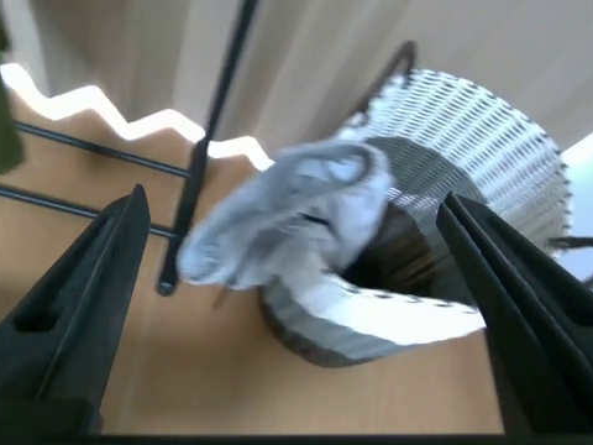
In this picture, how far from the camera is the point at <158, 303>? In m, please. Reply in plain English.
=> The depth of the point at <158, 303> is 0.737 m.
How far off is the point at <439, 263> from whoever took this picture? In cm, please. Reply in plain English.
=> In camera coordinates, the point at <439, 263> has a depth of 82.4 cm.
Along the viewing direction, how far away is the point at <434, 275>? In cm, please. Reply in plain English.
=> In this image, the depth of the point at <434, 275> is roughly 82.1 cm.
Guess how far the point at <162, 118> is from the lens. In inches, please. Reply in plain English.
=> The depth of the point at <162, 118> is 36.7 in.
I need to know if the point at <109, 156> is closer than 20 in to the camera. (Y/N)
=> N
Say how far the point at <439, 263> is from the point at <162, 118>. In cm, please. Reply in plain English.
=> A straight line from the point at <439, 263> to the point at <162, 118> would be 69.0 cm long.
